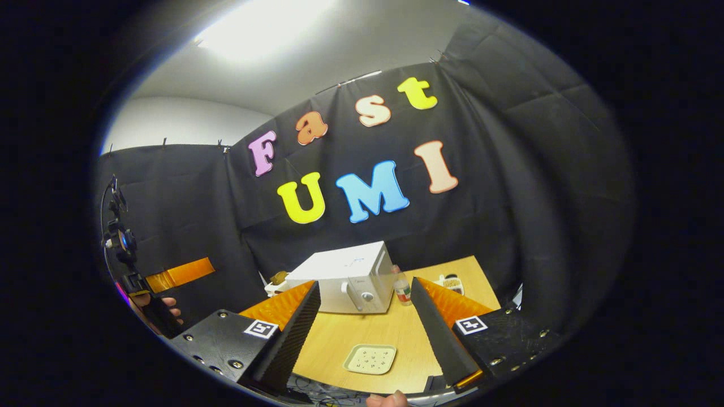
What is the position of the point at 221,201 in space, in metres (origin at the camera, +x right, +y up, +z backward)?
(-1.148, 0.058, -1.153)

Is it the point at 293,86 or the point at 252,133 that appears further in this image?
the point at 293,86

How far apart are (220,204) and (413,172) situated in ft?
4.72

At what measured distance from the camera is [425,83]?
2.704 ft

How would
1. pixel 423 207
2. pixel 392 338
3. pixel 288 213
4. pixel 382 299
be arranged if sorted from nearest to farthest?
pixel 392 338, pixel 382 299, pixel 423 207, pixel 288 213

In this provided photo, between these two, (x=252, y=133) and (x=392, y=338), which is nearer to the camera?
(x=392, y=338)

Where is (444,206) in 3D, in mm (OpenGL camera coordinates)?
(422, 10, -874)

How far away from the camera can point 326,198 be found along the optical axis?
1.06 metres

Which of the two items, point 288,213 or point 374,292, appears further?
point 288,213

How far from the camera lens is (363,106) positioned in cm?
95.7

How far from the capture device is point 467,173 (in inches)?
32.52

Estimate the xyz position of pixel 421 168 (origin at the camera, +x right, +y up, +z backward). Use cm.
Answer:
(30.7, 23.3, -90.1)

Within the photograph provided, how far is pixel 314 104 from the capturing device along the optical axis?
1040 mm

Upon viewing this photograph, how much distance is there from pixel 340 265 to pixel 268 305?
606 mm

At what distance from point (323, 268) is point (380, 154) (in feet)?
2.34

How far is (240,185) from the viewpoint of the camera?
3.963 ft

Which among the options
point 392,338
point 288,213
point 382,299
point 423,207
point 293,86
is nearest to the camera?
point 392,338

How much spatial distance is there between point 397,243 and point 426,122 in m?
0.79

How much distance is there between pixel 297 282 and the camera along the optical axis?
2.150 feet

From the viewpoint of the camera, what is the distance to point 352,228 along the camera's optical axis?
103.5 cm

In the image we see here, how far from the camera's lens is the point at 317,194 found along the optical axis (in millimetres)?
1069

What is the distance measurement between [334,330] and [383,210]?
714mm

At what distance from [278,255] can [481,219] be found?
131.6cm
